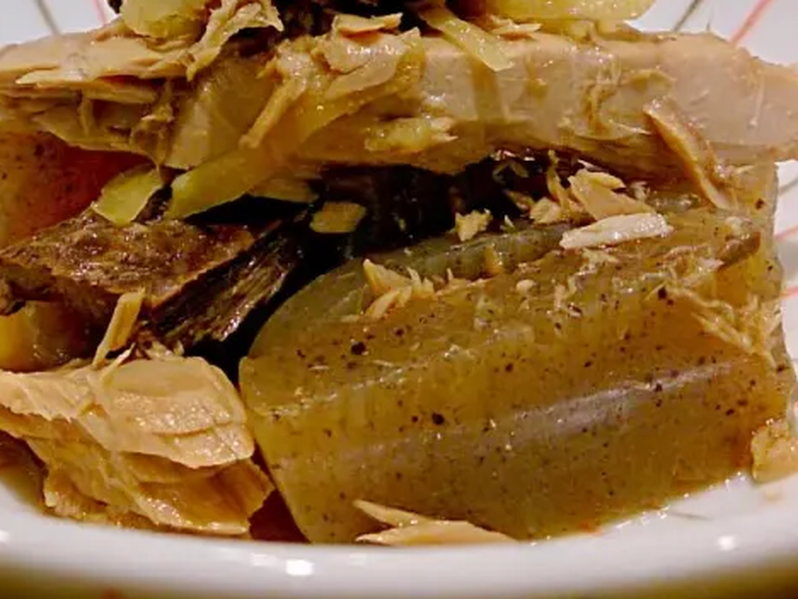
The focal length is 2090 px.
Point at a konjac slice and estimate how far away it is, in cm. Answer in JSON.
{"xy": [522, 378], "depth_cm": 16.7}
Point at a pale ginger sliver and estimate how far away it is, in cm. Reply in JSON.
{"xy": [577, 0], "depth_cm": 18.5}
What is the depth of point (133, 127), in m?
0.183
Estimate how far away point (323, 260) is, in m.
0.185
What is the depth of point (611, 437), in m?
0.168
